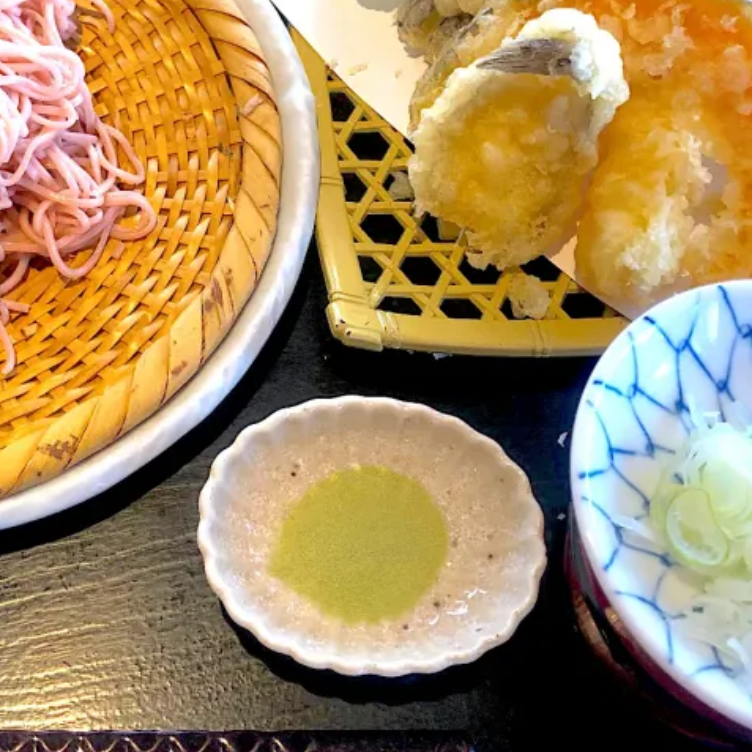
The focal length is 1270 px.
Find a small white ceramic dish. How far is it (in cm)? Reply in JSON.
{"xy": [410, 451], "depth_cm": 32.7}
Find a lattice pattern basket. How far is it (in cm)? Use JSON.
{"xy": [424, 256], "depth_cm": 35.9}
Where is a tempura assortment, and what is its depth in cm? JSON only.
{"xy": [637, 55], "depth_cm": 33.3}
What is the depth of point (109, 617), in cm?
31.7
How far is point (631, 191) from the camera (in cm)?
33.2
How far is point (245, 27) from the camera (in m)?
0.375
